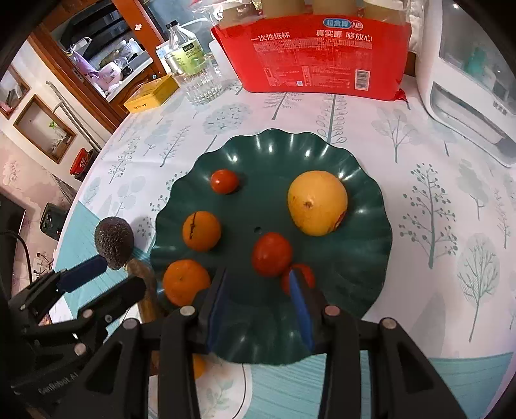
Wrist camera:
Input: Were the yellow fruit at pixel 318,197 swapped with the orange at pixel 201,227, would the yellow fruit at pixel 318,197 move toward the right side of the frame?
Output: no
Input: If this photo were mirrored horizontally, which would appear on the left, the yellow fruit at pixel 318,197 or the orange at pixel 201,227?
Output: the yellow fruit
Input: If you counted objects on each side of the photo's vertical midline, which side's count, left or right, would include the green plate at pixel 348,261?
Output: right
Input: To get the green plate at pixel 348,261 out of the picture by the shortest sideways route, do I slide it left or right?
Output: right
